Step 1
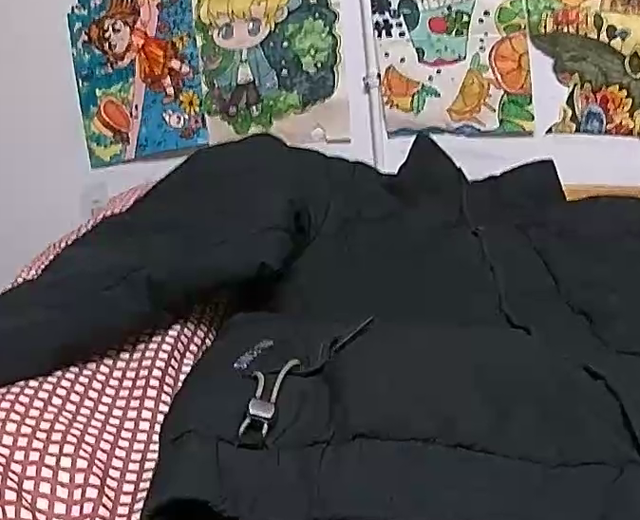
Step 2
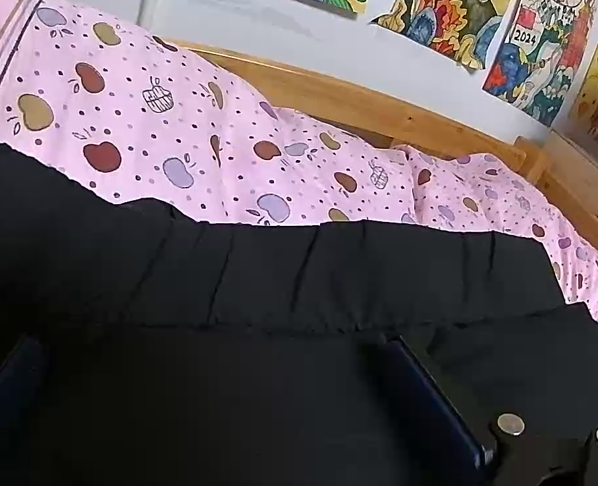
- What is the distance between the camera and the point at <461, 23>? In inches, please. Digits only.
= 21
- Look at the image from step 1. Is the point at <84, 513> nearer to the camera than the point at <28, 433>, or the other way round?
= point at <84, 513>
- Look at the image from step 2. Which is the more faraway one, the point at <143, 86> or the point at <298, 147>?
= point at <298, 147>
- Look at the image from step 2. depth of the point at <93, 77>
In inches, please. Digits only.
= 7
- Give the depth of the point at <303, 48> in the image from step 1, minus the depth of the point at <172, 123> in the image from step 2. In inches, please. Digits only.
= 31
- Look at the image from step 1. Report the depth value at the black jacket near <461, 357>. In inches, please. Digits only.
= 10
